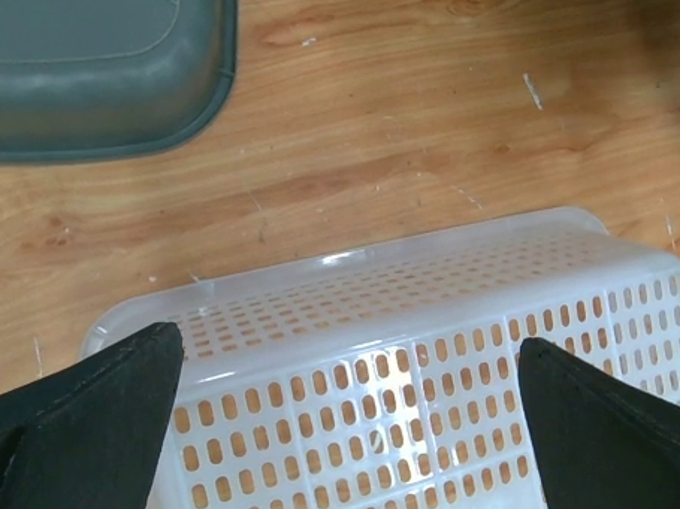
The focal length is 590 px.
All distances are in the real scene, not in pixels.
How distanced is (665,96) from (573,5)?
9.8 cm

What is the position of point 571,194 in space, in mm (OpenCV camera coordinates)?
(160, -41, 401)

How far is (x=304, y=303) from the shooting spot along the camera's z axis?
0.972 feet

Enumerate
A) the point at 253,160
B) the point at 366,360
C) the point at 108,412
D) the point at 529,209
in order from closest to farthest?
the point at 108,412 → the point at 366,360 → the point at 253,160 → the point at 529,209

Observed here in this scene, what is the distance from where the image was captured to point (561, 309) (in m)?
0.275

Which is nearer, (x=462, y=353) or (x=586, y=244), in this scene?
(x=462, y=353)

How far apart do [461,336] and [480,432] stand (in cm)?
4.5

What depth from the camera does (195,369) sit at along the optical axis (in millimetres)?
233

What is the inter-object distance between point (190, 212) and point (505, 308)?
0.180 meters

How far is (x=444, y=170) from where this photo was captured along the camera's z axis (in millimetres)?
376

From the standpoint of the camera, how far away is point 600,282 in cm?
28.1

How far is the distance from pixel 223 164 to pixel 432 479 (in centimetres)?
20.5

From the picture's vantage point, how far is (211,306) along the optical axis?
322 millimetres

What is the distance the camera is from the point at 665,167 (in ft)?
1.391

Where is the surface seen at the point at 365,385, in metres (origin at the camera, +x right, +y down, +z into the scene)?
(0.011, 0.056, 0.247)

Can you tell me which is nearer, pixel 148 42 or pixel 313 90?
pixel 148 42

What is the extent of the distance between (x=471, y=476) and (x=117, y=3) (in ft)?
0.886

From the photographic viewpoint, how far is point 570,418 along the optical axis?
0.111 metres

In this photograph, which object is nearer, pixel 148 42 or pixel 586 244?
pixel 148 42

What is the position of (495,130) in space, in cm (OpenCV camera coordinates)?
(10.3, -8.2, 38.8)

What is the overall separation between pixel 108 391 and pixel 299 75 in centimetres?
28.3

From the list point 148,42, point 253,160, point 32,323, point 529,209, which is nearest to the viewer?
point 148,42

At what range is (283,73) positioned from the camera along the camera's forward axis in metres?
0.353
